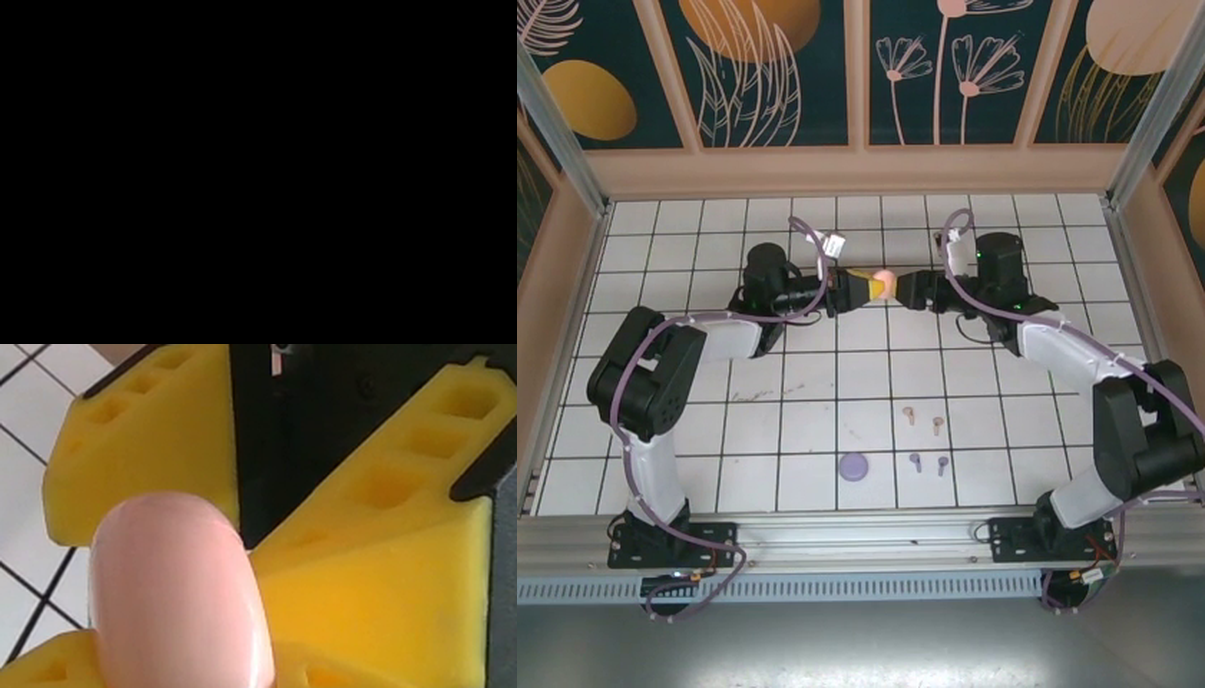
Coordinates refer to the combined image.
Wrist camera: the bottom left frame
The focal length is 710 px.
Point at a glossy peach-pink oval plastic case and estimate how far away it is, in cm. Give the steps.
Location: (183, 615)
Opposite edges: (104, 680), (272, 662)
Size in the image = sqrt((272 - 104)^2 + (680 - 662)^2) = 169 px
Real size ≈ 1.8 cm
Distance from the camera = focal length * real size / size in the image = 710 * 1.8 / 169 = 7.6 cm
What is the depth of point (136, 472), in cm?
16.3
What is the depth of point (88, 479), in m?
0.154
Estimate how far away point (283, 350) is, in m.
0.195
